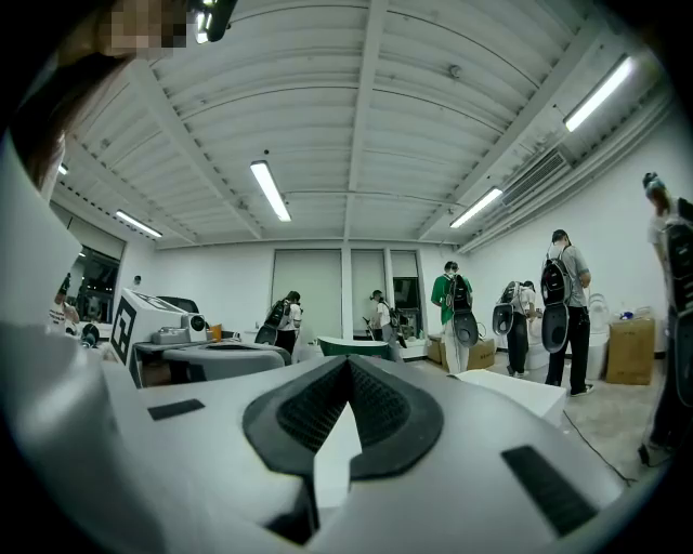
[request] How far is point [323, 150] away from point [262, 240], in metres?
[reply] About 2.608m.
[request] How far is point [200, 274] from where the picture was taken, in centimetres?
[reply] 349.1cm, roughly.
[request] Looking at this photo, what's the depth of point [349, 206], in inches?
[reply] It's 102.1in away.
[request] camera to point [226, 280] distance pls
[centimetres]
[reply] Approximately 351.2cm.
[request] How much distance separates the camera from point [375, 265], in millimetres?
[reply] I'd say 3910mm.
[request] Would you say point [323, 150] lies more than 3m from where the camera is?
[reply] Nope.
